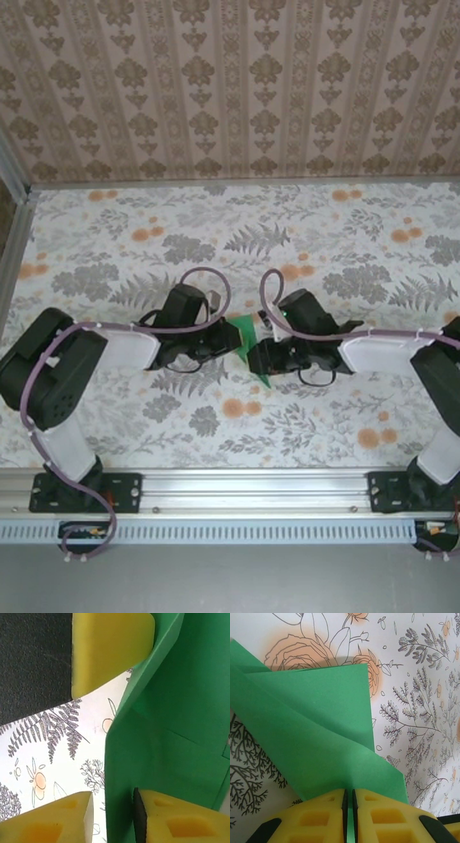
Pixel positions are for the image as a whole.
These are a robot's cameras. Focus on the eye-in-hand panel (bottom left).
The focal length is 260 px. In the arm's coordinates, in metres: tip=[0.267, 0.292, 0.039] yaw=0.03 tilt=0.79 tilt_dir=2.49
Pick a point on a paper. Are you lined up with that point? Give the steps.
Paper: at (210, 662)
Where the gripper would land if lowered vertically: (115, 801)
Gap right in the image ≈ 0.027 m
Gap up in the image ≈ 0.050 m
Image right, in the arm's axes = (cos(yaw), sin(yaw)) = (cos(0.03), sin(0.03)) = (1.000, 0.030)
Image up, in the arm's axes = (-sin(yaw), cos(yaw)) = (-0.030, 1.000)
Move = gap right · image right + gap up · image up = 0.027 · (1.000, 0.030) + 0.050 · (-0.030, 1.000) = (0.025, 0.051) m
Goal = tip + move = (0.267, 0.292) + (0.025, 0.051) = (0.292, 0.343) m
Distance to move = √(0.025² + 0.051²) = 0.057 m
Lined up (within 0.02 m)? 0.057 ≥ 0.02, so no
